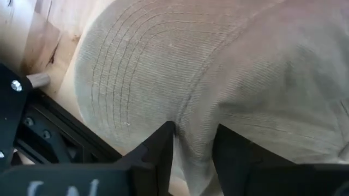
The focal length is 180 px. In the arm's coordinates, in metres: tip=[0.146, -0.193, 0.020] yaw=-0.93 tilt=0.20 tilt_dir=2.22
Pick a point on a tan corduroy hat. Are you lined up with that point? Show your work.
Tan corduroy hat: pixel (218, 65)
Where the gripper would land: (192, 130)
Error right in the picture ≈ 0.013 m
Error up in the picture ≈ 0.039 m
Picture right, in the arm's axes = (cos(yaw), sin(yaw)) = (cos(-0.93), sin(-0.93)) = (0.598, -0.802)
Picture up, in the arm's axes = (-sin(yaw), cos(yaw)) = (0.802, 0.598)
Move = error right × picture right + error up × picture up = 0.013 × (0.598, -0.802) + 0.039 × (0.802, 0.598) = (0.039, 0.013) m
Goal = tip + move = (0.146, -0.193) + (0.039, 0.013) = (0.185, -0.180) m
Length of the move = √(0.039² + 0.013²) = 0.041 m
Lined up (within 0.02 m)? 0.041 ≥ 0.02, so no
